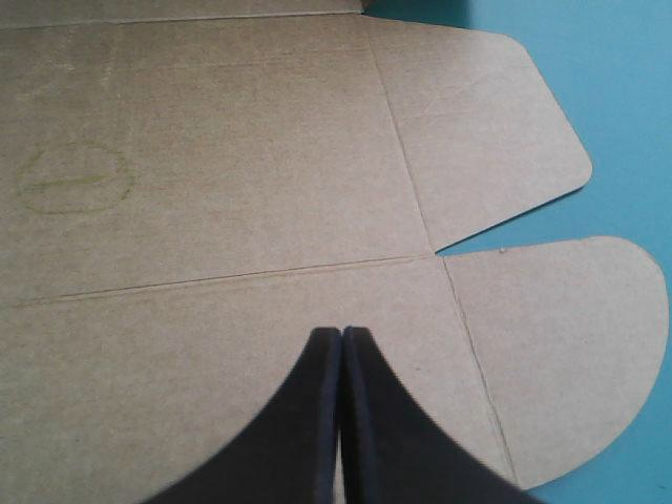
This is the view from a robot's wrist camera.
Q: Between the spot at pixel (576, 466) and the spot at pixel (639, 68), what's closest to the camera?
A: spot at pixel (576, 466)
Q: Which has the lower depth value, the spot at pixel (25, 324) or the spot at pixel (164, 84)?
A: spot at pixel (25, 324)
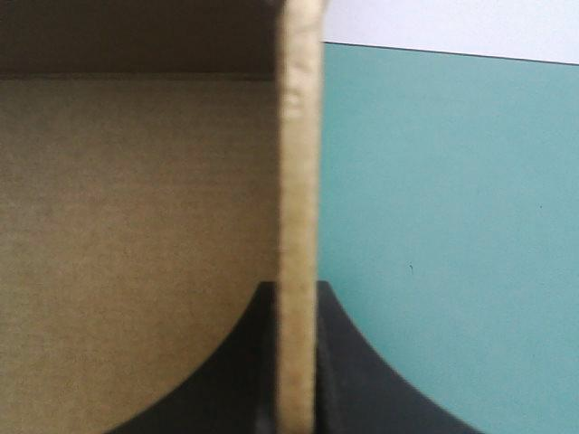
Q: Between the spot at pixel (148, 348) and the spot at pixel (335, 332), what's closest to the camera?
A: spot at pixel (335, 332)
Q: Which has the lower depth value, the spot at pixel (522, 397) or the spot at pixel (150, 298)?
A: spot at pixel (150, 298)
